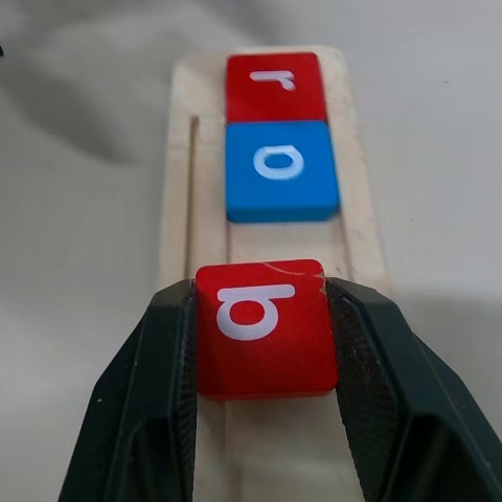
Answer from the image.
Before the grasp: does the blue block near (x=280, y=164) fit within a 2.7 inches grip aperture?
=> yep
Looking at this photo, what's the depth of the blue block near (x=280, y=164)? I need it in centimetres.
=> 11.7 centimetres
